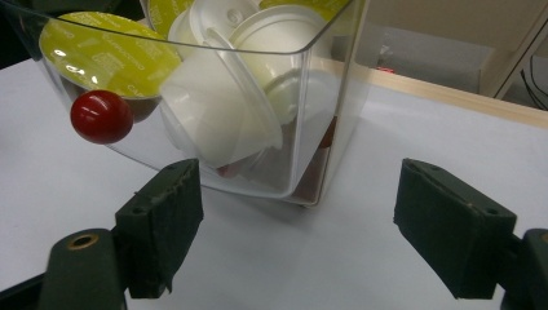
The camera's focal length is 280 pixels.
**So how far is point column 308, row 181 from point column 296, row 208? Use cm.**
4.7 centimeters.

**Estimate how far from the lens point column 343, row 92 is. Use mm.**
138 millimeters.

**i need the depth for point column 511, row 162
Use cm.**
27.3 centimeters.

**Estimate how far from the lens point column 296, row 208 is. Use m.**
0.229 meters.

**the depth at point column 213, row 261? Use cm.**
19.7 centimeters.

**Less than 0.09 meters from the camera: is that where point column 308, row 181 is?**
No.

